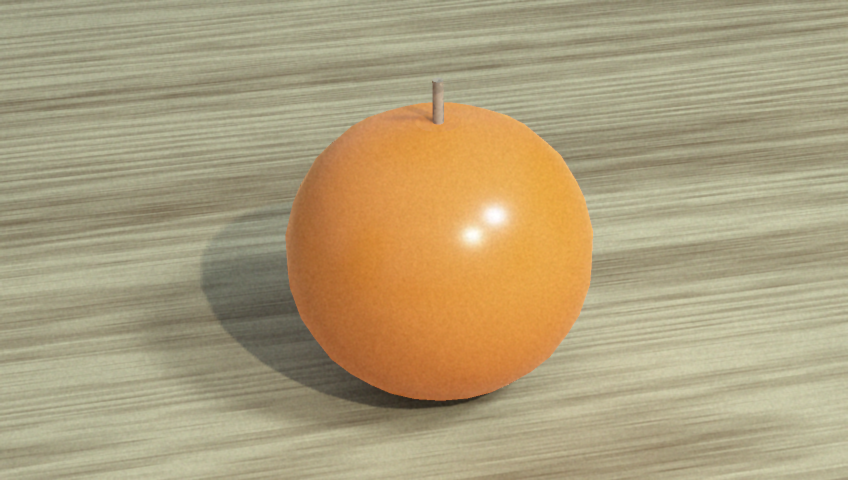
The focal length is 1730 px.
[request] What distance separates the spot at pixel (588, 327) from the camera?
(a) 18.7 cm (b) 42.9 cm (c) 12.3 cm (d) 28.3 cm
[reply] (b)
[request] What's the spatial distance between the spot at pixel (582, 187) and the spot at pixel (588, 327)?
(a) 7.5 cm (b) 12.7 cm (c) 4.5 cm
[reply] (a)
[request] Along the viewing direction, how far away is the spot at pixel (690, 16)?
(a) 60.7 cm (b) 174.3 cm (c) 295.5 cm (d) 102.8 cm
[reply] (a)
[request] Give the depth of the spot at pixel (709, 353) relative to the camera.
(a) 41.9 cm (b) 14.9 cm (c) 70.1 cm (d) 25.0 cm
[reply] (a)
